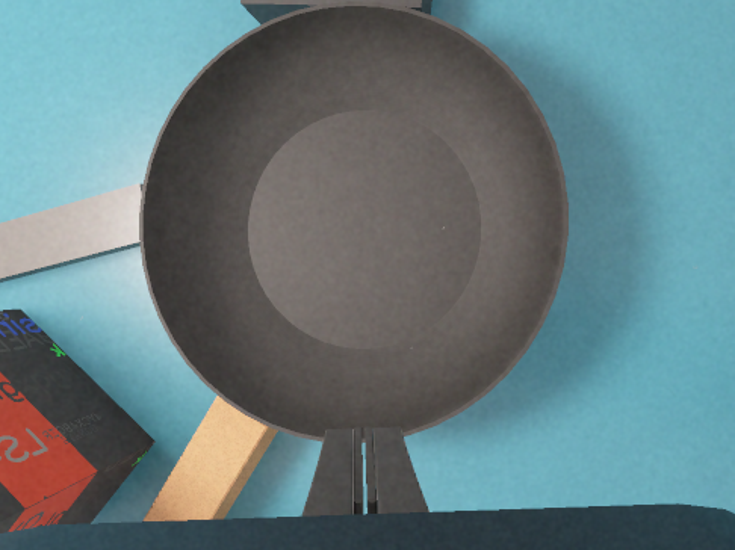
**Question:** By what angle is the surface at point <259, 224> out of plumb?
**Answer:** 90°

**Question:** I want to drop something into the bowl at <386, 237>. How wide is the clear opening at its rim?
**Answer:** 7 inches

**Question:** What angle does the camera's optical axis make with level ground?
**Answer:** 78°

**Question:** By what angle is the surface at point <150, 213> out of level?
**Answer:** 85°

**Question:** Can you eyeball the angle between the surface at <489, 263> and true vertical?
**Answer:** 62°

